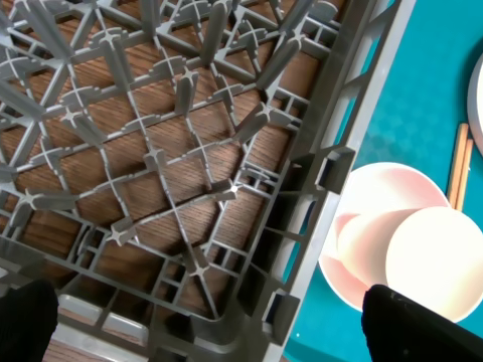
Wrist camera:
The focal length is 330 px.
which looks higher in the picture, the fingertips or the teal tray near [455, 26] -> In the picture, the teal tray near [455, 26] appears higher than the fingertips.
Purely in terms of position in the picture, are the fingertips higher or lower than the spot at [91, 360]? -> The fingertips are higher in the picture.
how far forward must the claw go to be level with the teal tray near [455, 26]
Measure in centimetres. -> Along the gripper's pointing direction, the teal tray lies ahead of the fingertips by 28.8 centimetres.
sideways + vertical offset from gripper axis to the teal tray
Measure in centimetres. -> Getting the TCP in line with the teal tray takes 24.4 centimetres to the right and 7.0 centimetres up.
